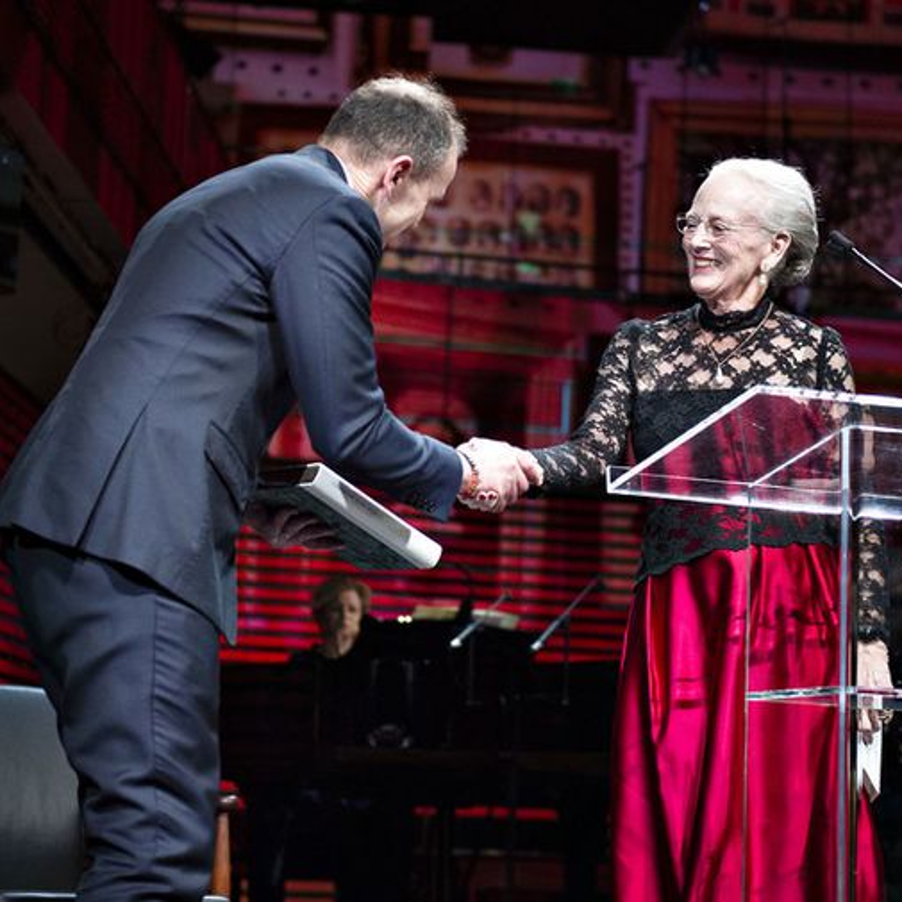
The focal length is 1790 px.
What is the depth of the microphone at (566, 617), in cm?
607.4
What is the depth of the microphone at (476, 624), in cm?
603.1
